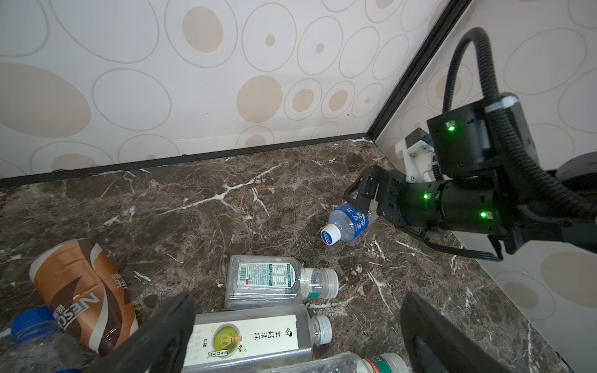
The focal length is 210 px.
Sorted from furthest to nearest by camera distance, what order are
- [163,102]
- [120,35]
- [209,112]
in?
[209,112] > [163,102] > [120,35]

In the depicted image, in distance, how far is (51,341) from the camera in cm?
20.2

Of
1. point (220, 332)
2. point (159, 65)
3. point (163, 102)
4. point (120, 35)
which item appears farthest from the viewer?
point (163, 102)

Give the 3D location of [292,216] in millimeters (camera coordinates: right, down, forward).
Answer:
(-7, 55, 415)

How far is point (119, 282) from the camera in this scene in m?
0.244

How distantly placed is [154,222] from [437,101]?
0.696m

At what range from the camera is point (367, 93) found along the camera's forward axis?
58.7 centimetres

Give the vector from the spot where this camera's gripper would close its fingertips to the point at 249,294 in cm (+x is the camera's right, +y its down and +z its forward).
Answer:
(-5.7, 7.6, 16.7)

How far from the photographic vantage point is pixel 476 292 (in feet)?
1.414

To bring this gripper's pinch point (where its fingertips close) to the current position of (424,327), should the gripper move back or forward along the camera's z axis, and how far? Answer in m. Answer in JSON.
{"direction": "back", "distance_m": 0.017}

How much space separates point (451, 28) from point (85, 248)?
782 millimetres

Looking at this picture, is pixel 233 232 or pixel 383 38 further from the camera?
pixel 383 38

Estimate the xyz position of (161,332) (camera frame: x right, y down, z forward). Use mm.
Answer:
(-47, 48, 73)

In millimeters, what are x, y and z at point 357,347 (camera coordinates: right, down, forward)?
(92, 225, 312)

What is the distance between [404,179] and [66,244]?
42.0 centimetres

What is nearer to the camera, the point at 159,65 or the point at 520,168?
the point at 520,168

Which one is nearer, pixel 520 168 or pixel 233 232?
pixel 520 168

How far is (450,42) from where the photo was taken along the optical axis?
19.99 inches

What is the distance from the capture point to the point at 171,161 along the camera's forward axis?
0.422 metres

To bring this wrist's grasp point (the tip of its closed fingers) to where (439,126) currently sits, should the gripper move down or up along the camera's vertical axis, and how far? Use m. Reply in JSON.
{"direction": "up", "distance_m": 0.107}

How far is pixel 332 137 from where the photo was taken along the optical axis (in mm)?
640

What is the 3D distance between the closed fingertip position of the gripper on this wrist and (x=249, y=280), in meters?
0.192

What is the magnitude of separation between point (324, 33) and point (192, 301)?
46.5 cm

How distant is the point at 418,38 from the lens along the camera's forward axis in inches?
20.43

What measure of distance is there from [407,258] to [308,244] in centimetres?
21.7

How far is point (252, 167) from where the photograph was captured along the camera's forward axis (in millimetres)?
460
